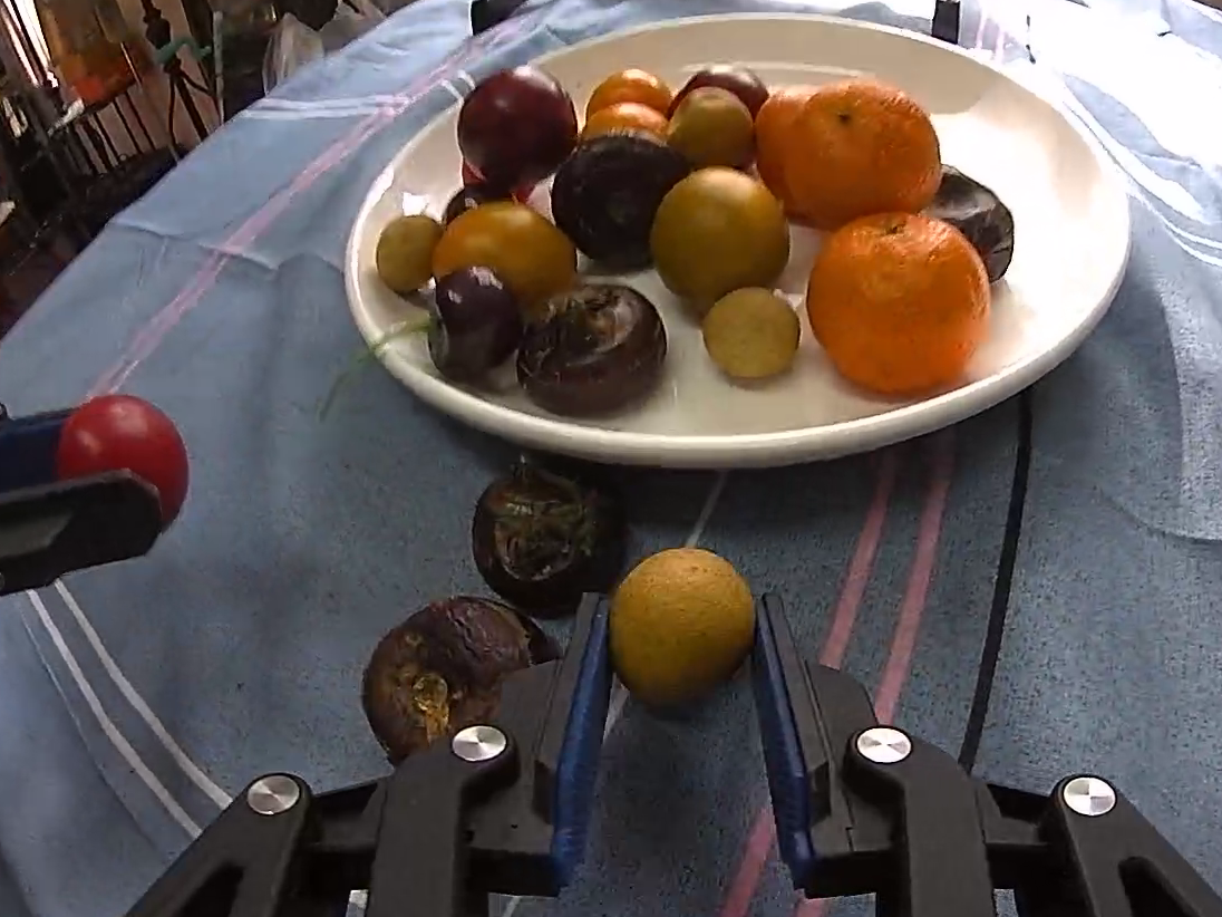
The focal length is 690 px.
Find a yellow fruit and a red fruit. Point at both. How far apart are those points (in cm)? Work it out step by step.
Yellow fruit: pixel (681, 610), depth ≈ 11.1 cm
Red fruit: pixel (514, 127), depth ≈ 19.2 cm
Difference across the image ≈ 13.5 cm
Depth difference = 19.2 - 11.1 = 8.1 cm
Total distance = √(difference across the image² + depth difference²) = √(13.5² + 8.1²) = 15.7 cm
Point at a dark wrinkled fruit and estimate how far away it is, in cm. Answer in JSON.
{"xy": [434, 671], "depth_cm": 12.3}
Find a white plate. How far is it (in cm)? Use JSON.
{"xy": [1004, 137], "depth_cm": 22.4}
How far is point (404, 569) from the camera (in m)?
0.161
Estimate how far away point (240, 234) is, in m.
0.288
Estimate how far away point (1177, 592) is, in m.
0.126
